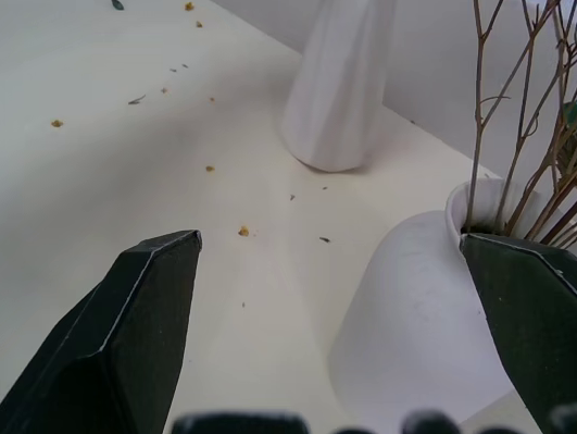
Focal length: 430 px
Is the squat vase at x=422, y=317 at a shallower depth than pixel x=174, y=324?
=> No
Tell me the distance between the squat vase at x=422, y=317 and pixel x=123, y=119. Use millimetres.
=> It comes to 300 mm.
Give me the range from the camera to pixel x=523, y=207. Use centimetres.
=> Pixel x=523, y=207 sits about 16.4 cm away.
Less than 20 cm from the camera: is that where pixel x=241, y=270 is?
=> No
